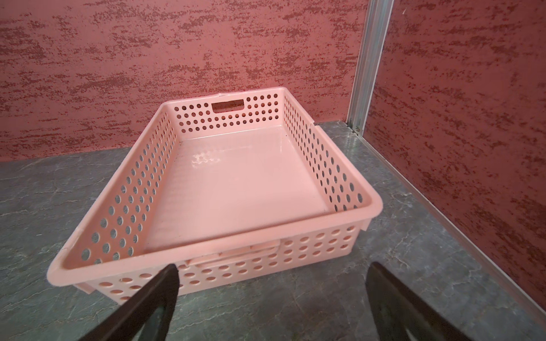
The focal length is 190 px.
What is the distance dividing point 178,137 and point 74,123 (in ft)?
0.759

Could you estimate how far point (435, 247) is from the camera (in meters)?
0.214

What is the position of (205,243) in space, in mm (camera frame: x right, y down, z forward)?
(-47, 54, 141)

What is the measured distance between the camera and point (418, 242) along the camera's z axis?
0.721 feet

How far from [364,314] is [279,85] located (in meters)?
0.394

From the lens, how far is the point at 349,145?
377 millimetres

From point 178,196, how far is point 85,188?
0.180 metres

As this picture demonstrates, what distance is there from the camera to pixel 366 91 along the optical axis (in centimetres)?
44.0

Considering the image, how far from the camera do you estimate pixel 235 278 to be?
187 millimetres

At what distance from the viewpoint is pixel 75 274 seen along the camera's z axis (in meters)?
0.128

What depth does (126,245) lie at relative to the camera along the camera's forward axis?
0.661 feet

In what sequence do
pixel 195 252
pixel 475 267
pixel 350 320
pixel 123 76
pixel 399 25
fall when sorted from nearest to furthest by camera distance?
pixel 195 252
pixel 350 320
pixel 475 267
pixel 399 25
pixel 123 76

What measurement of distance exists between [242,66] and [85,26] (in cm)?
27.2

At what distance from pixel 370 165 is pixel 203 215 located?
0.278 meters

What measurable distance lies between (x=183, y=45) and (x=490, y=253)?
56.4 cm

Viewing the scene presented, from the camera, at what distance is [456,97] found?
266 millimetres

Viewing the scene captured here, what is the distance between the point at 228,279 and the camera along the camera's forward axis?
0.184 m

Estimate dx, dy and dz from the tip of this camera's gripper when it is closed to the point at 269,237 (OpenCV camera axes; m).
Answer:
(0.001, 0.000, 0.048)

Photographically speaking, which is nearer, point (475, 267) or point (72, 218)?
point (475, 267)

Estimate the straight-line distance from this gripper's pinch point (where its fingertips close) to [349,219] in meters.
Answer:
0.087

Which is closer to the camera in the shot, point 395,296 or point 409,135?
point 395,296

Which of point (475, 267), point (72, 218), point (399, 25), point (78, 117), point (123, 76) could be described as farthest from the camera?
point (78, 117)

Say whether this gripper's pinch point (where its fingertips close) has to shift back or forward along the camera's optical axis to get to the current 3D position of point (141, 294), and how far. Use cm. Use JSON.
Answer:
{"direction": "back", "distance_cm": 2.1}

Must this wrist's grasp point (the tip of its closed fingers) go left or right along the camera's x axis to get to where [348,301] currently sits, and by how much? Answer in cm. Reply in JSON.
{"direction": "right", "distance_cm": 7.5}

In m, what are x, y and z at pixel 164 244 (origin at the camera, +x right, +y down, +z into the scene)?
(-0.127, 0.089, 0.231)

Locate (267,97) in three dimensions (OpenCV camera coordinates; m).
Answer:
(-0.005, -0.136, 0.413)

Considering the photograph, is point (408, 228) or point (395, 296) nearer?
point (395, 296)
